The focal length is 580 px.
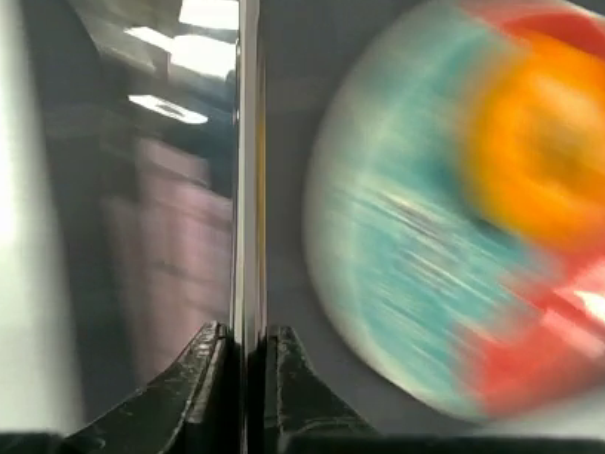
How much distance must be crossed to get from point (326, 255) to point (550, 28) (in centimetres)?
15.4

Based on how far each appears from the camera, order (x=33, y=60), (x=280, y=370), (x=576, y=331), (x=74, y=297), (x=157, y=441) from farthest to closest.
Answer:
(x=576, y=331) > (x=74, y=297) > (x=33, y=60) > (x=280, y=370) > (x=157, y=441)

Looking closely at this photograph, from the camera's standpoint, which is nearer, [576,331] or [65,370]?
[65,370]

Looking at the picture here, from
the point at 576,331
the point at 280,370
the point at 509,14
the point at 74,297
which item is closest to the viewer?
the point at 280,370

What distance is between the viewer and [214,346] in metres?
0.122

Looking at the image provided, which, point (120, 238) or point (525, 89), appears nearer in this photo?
point (120, 238)

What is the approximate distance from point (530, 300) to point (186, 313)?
19.5cm

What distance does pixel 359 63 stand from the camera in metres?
0.290

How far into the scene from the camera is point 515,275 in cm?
33.1

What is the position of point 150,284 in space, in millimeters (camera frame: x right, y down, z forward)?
(-72, 27, 271)

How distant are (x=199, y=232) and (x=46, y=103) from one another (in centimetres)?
8.7

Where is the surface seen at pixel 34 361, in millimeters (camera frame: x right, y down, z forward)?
(-128, 64, 267)

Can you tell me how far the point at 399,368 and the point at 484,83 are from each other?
0.146 meters

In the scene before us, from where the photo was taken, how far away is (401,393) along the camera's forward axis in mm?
329

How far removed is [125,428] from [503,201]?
0.247m

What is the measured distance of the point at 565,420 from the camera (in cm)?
37.1

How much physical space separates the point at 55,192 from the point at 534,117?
0.227 metres

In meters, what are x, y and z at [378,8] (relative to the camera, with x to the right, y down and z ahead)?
(0.036, -0.104, 0.289)

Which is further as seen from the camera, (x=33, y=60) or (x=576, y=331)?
(x=576, y=331)

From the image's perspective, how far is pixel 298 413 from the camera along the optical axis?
86 mm

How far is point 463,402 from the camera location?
31.8 centimetres

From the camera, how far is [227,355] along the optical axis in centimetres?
11.8

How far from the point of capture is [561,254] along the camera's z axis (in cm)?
33.8
